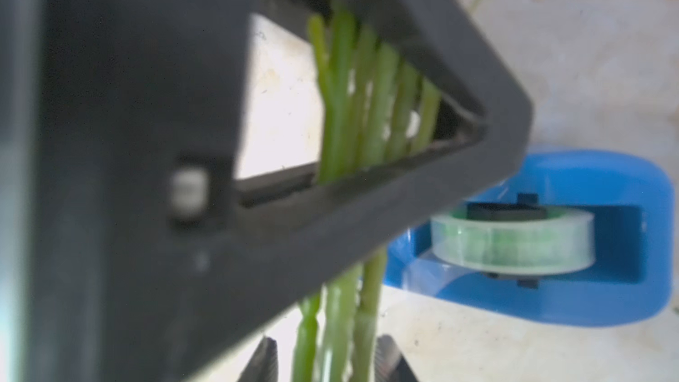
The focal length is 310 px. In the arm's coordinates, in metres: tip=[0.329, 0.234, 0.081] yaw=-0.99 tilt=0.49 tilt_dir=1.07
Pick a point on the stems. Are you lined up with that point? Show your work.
Stems: pixel (335, 332)
Where the gripper would land: (329, 336)
Offset right in the image ≈ 0.009 m
Offset up in the image ≈ 0.019 m
Image right, in the arm's axes = (cos(yaw), sin(yaw)) = (cos(-0.99), sin(-0.99)) = (0.549, -0.836)
Image up, in the arm's axes = (-sin(yaw), cos(yaw)) = (0.836, 0.549)
Move = offset right · image right + offset up · image up = 0.009 · (0.549, -0.836) + 0.019 · (0.836, 0.549) = (0.021, 0.003) m
Target = tip + move = (0.329, 0.234) + (0.021, 0.003) = (0.350, 0.237) m
Length of the move = √(0.021² + 0.003²) = 0.021 m
Lined up (within 0.02 m)? 0.021 ≥ 0.02, so no
